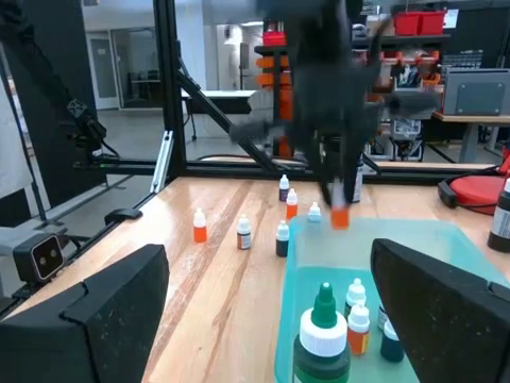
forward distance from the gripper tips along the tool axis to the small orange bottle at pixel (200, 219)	35.7 cm
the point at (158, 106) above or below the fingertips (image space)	above
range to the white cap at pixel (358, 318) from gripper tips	22.0 cm
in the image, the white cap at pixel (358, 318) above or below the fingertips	below
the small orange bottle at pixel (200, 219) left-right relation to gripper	left
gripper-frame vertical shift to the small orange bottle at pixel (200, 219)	15.4 cm down
